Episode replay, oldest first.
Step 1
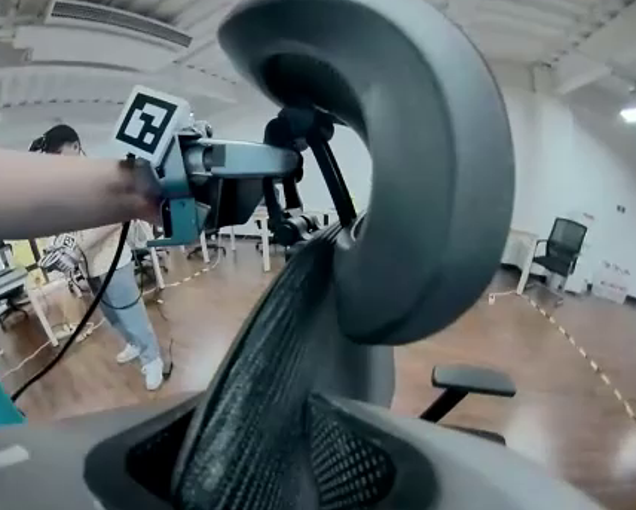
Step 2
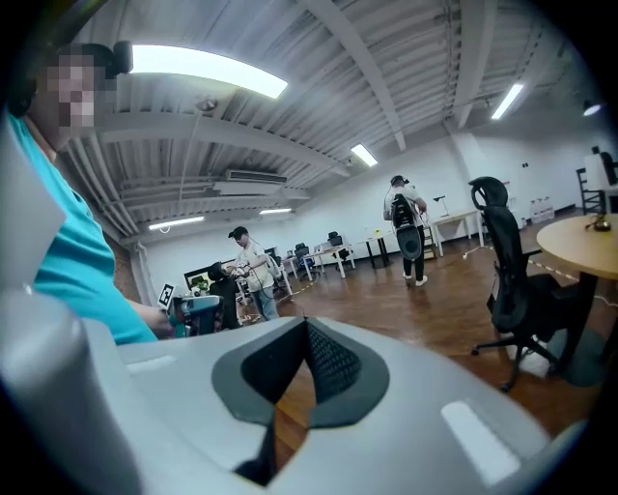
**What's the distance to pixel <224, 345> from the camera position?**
2.4 inches

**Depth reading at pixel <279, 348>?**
3.0 inches

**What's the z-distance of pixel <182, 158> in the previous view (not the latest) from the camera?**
6.1 inches

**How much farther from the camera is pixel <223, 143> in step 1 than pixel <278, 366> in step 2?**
3.5 inches

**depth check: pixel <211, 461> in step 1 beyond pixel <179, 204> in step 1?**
no

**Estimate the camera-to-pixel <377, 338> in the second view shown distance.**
2.8 inches

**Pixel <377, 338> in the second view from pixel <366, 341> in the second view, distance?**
0.3 inches

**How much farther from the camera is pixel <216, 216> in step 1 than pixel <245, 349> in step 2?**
5.5 inches

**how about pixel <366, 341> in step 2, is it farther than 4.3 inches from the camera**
no

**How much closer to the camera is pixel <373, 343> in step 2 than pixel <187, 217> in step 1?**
4.3 inches

